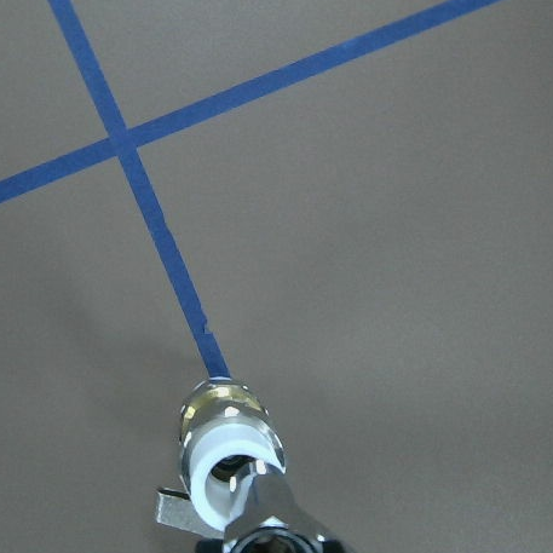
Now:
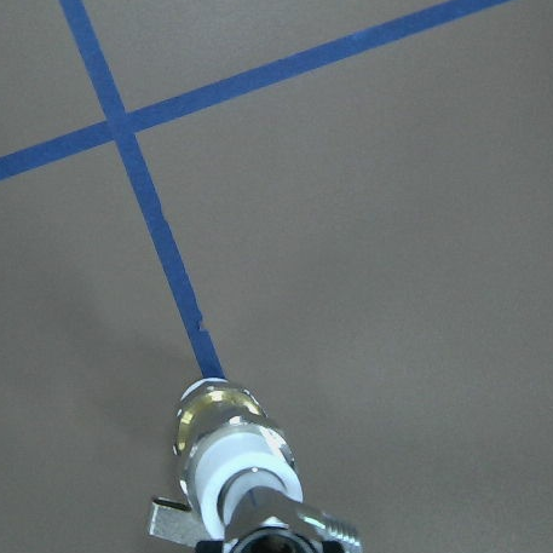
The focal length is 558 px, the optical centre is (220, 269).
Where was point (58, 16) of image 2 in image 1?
[59, 39]
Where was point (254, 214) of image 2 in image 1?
[253, 221]
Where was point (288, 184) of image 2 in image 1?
[284, 191]
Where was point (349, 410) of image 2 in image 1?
[349, 404]
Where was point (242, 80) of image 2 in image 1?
[237, 92]
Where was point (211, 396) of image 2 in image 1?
[212, 392]
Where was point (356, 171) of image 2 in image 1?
[349, 175]
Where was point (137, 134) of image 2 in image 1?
[138, 149]
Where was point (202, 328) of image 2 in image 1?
[207, 331]
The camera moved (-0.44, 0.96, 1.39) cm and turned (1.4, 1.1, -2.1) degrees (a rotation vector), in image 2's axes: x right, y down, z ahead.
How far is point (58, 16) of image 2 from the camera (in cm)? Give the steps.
In image 1: (59, 39)
Lens distortion: small
Without the rotation = (59, 39) rotated by (-1.4, -1.1, 2.1) degrees = (57, 48)
Shift in y = 48 − 16 = 32 px
Pixels from centre = 48 − 269 = -221 px
Depth = (focal length × move down − pixels from centre × move ahead) ÷ shift = (558 × 0.96 − (-221) × 1.39) ÷ 32 = (535.68 − (-307.19)) ÷ 32 = 842.87 ÷ 32 = 26.3 cm
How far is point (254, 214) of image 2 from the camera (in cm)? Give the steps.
In image 1: (253, 221)
Lens distortion: small
Without the rotation = (253, 221) rotated by (-1.4, -1.1, 2.1) degrees = (244, 236)
Shift in y = 236 − 214 = 22 px
Pixels from centre = 236 − 269 = -33 px
Depth = (focal length × move down − pixels from centre × move ahead) ÷ shift = (558 × 0.96 − (-33) × 1.39) ÷ 22 = (535.68 − (-45.87)) ÷ 22 = 581.55 ÷ 22 = 26.4 cm
